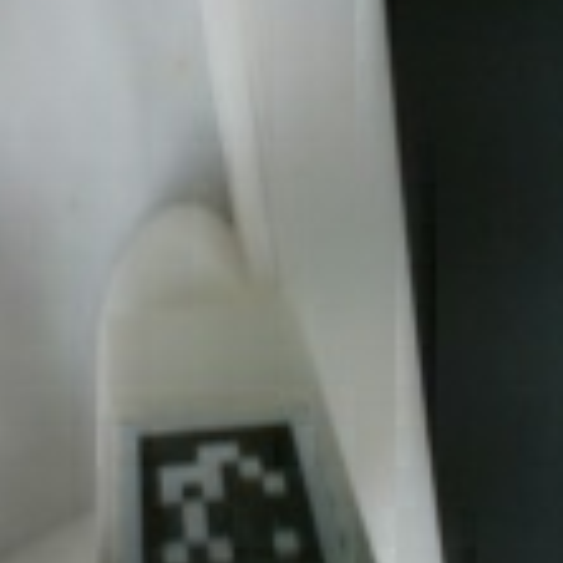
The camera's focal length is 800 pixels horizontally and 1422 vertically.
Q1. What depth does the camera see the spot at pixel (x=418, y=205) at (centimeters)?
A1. 16

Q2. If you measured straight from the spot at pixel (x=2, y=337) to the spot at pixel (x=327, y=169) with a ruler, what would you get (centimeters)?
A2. 6

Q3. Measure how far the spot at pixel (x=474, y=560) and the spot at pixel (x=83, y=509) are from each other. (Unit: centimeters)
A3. 8

